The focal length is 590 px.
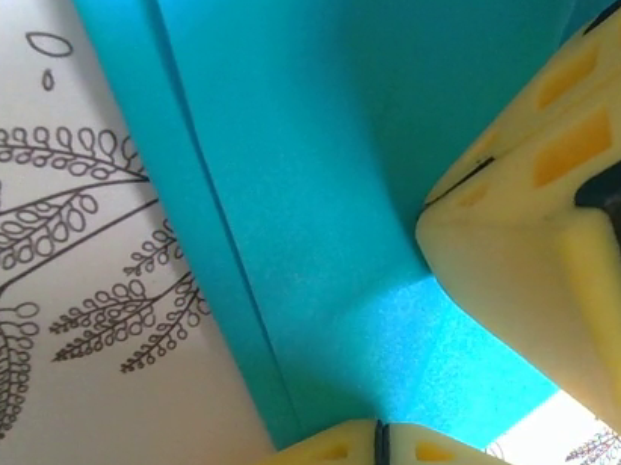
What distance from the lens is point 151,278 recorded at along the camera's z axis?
78 millimetres

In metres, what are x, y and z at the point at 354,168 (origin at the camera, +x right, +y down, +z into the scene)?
(0.006, -0.009, 0.084)

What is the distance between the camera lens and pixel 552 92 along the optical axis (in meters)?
0.079

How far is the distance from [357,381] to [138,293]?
0.116ft

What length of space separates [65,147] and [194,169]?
0.015 meters

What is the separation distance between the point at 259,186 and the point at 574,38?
53mm

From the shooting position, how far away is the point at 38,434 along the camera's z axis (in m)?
0.075

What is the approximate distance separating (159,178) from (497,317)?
0.154ft

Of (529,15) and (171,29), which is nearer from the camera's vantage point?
(171,29)

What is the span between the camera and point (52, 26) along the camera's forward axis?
0.069 metres

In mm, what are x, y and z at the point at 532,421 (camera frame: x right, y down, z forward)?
(42, 36, 108)

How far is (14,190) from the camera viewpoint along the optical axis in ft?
0.231

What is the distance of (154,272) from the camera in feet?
0.255

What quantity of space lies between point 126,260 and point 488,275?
0.148 ft

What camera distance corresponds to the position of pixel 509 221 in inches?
2.33

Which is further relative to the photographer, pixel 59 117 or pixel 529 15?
pixel 529 15

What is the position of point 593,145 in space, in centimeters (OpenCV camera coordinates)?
(3.0, -0.9, 5.9)

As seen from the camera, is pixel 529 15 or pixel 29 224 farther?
pixel 529 15

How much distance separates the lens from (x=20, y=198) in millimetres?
71

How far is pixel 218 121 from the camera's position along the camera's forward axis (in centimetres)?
7.5
